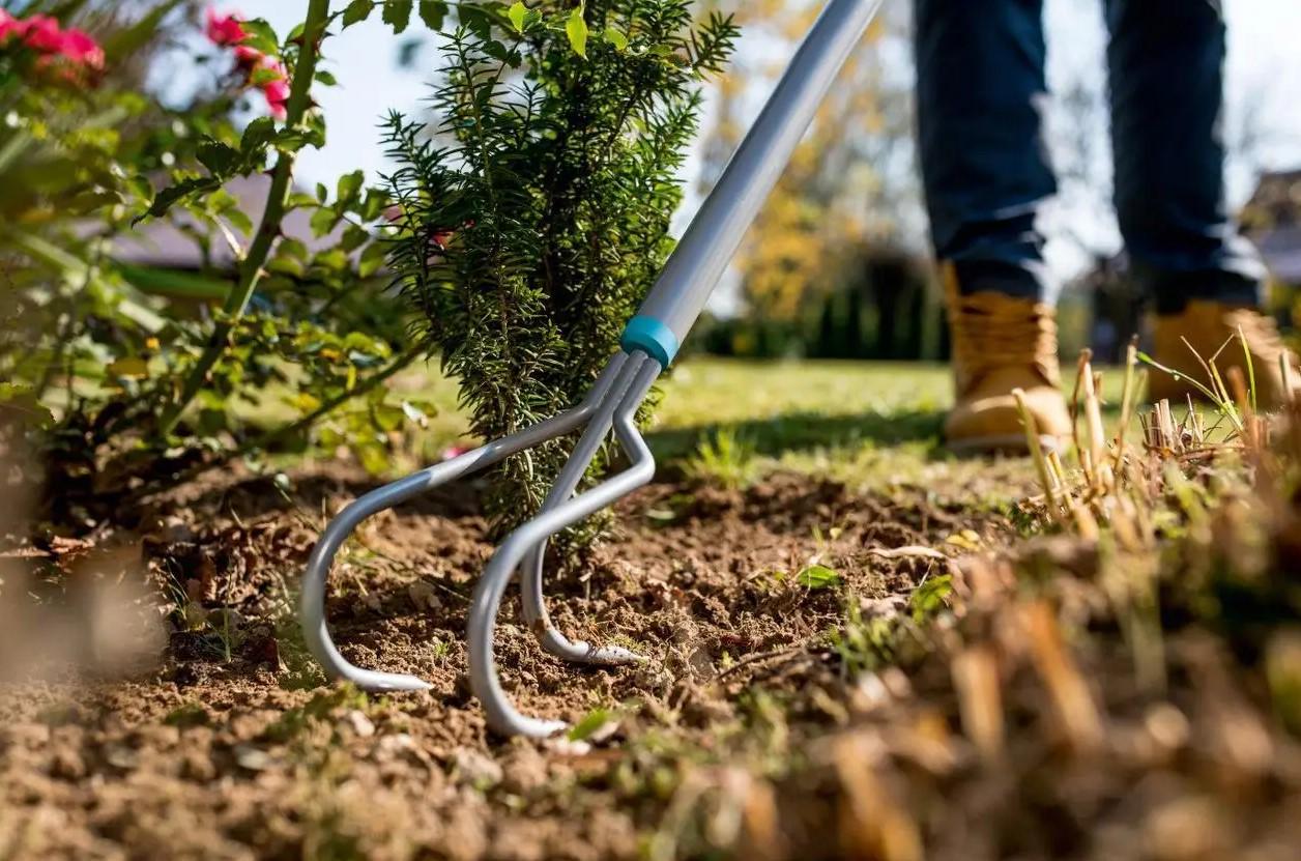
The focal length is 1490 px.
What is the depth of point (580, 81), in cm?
86.2
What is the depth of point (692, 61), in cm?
87.2
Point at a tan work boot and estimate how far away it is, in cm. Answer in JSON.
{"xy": [1001, 370], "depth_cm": 119.4}
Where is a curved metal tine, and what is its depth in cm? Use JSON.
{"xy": [532, 539], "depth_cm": 70.7}
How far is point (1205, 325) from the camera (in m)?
1.274
